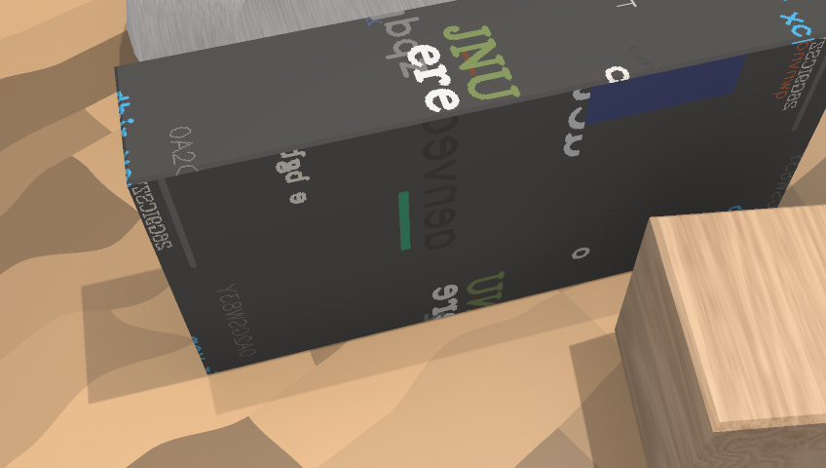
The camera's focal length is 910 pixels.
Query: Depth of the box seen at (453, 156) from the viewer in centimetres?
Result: 21.4
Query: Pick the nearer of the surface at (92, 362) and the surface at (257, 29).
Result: surface at (92, 362)
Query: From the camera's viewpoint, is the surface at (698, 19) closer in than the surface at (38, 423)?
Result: Yep
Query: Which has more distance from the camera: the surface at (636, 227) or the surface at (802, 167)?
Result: surface at (802, 167)
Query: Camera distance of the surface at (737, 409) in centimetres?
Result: 19.1
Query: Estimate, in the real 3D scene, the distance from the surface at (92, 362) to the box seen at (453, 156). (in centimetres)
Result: 12.8
